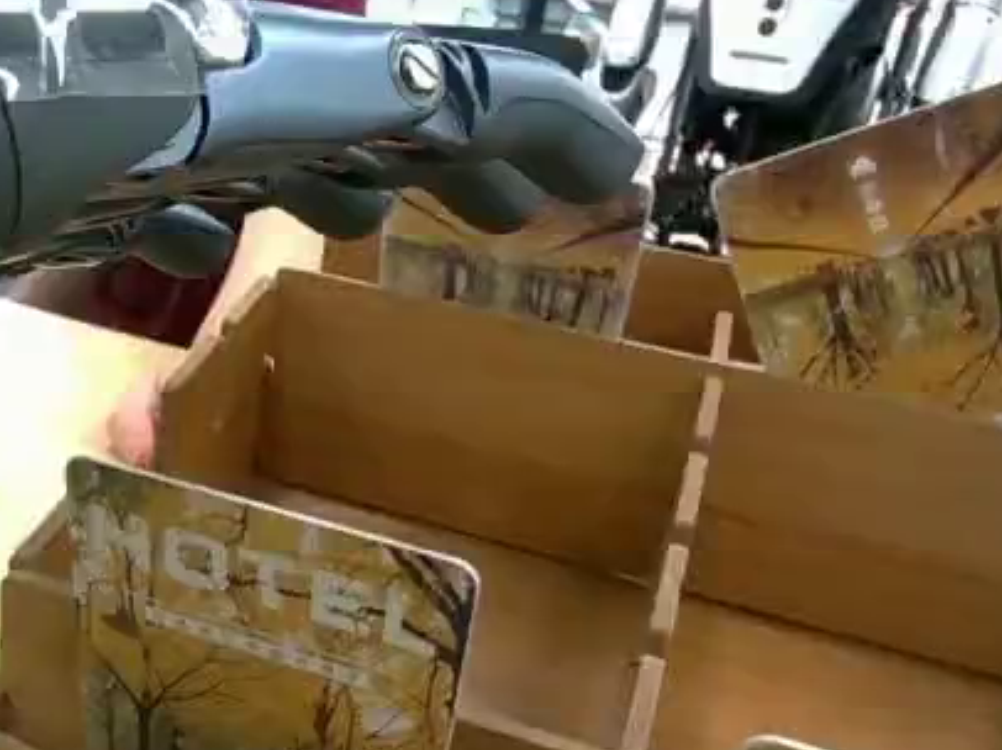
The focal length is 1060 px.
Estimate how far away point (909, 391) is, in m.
0.215
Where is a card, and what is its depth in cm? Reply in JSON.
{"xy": [275, 625], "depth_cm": 14.2}
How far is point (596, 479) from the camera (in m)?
0.245
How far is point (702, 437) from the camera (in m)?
0.212
